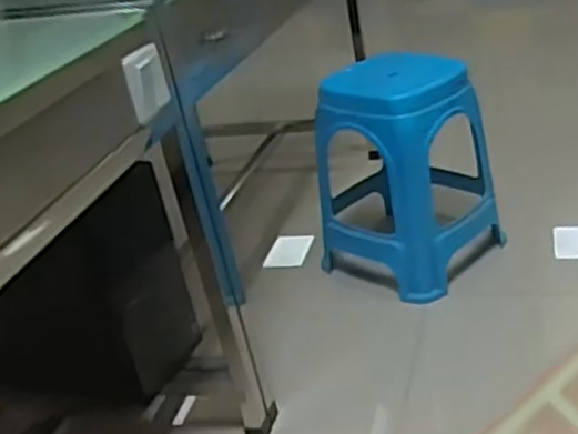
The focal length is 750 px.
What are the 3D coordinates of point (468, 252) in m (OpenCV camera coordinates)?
(0.445, 0.088, 1.791)

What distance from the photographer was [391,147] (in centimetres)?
155.0

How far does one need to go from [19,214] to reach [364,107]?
33.13 inches

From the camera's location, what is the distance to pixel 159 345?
4.342ft

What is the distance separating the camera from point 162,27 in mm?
1080

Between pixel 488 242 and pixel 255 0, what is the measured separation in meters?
0.836

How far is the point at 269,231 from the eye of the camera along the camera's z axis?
243.0cm

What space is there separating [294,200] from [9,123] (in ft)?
5.365

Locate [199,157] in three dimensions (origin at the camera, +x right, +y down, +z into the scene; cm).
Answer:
(-13.0, -9.1, 120.4)

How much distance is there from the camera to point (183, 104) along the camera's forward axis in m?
1.143

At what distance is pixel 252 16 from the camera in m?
1.374

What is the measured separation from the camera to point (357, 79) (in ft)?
5.460

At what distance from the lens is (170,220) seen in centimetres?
133.5

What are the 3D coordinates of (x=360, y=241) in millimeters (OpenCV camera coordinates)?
(165, 56, 1684)

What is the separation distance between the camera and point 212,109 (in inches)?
93.18

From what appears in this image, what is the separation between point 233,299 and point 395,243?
48.6 centimetres

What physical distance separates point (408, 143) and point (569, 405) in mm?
1248

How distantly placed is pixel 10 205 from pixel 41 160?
64mm
